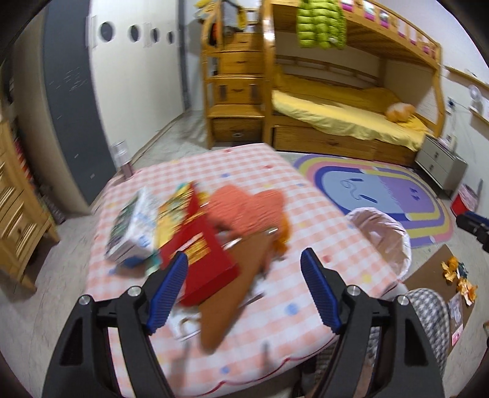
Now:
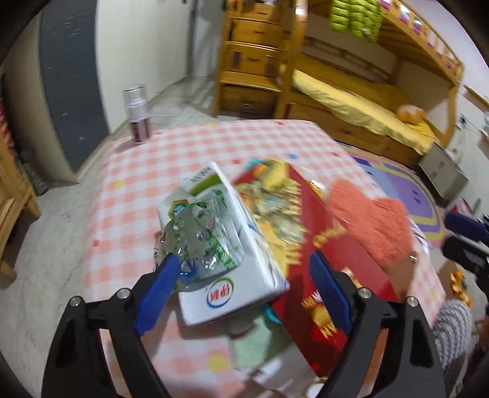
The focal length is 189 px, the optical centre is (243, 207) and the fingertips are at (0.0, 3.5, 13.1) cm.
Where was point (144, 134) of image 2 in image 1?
[129, 173]
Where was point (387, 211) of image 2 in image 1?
[257, 200]
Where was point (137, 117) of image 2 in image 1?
[123, 162]
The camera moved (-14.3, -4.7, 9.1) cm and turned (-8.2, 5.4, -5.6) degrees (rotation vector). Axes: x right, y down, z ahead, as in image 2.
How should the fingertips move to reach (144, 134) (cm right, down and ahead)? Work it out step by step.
In image 1: (129, 173)
Lens distortion: too large to triangulate
Depth ≈ 25.4 cm
Right of the camera ≈ -15.9 cm
Down from the camera ≈ -11.5 cm
Offset = (right, down, depth) − fingertips = (-15.9, -11.5, 25.4) − (0.0, 3.5, 13.1) = (-15.9, -15.0, 12.3) cm
Between the fingers? no
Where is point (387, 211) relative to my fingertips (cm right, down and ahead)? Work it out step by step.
In image 1: (257, 200)
Lens distortion: too large to triangulate
Depth ≈ 14.8 cm
Right of the camera ≈ 14.3 cm
Down from the camera ≈ 0.4 cm
Offset = (right, down, depth) − fingertips = (14.3, 0.4, 14.8) − (0.0, 3.5, 13.1) = (14.3, -3.1, 1.7) cm
Between the fingers? no
